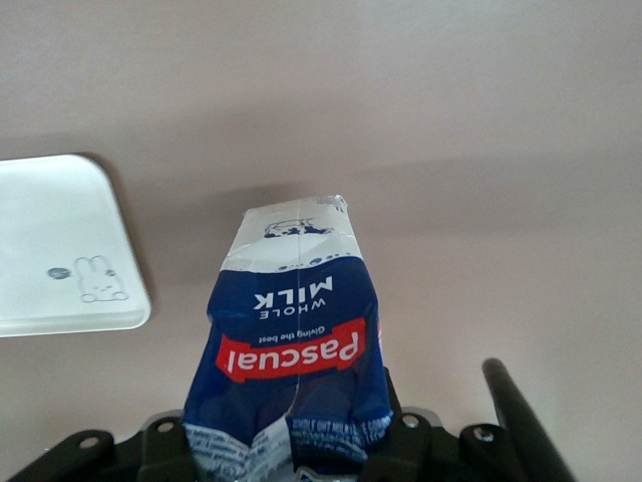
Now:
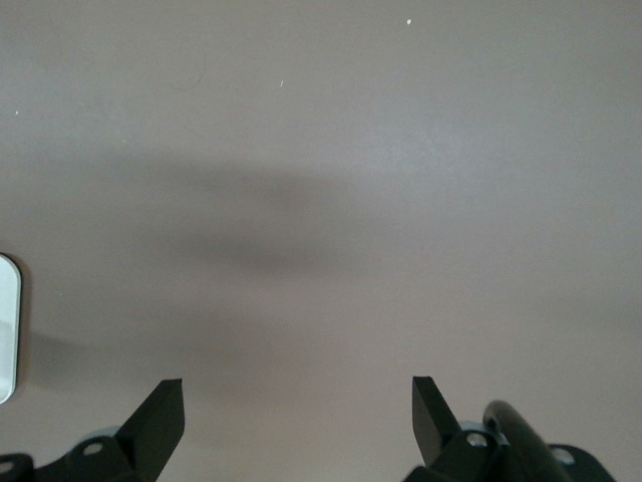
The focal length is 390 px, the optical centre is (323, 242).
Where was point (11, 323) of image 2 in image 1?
[117, 236]
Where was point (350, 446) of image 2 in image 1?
[545, 265]
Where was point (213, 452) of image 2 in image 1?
[383, 315]
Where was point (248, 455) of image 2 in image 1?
[424, 308]
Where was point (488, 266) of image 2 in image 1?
out of view
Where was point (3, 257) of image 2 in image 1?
[76, 157]
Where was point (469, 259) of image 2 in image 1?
out of view
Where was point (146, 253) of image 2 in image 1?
[245, 93]
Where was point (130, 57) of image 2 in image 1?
out of view
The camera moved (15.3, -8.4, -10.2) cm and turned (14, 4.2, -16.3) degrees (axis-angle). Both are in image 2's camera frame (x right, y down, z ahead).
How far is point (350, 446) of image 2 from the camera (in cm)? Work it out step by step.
In image 1: (545, 265)
Lens distortion: small
Corrected for the turn = (545, 265) rotated by (-14, -4.2, 16.3) degrees = (492, 421)
Disparity in x = 492 − 350 = 142 px
Pixels from centre = 492 − 323 = 169 px
Depth = (focal length × move right − pixels from centre × move ahead) ÷ disparity = (390 × 15.3 − 169 × (-10.2)) ÷ 142 = (5967 − (-1723.8)) ÷ 142 = 7690.8 ÷ 142 = 54.2 cm
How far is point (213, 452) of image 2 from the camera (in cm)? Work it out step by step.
In image 1: (383, 315)
Lens distortion: small
Corrected for the turn = (383, 315) rotated by (-14, -4.2, 16.3) degrees = (319, 430)
Disparity in x = 319 − 213 = 106 px
Pixels from centre = 319 − 323 = -4 px
Depth = (focal length × move right − pixels from centre × move ahead) ÷ disparity = (390 × 15.3 − (-4) × (-10.2)) ÷ 106 = (5967 − 40.8) ÷ 106 = 5926.2 ÷ 106 = 55.9 cm
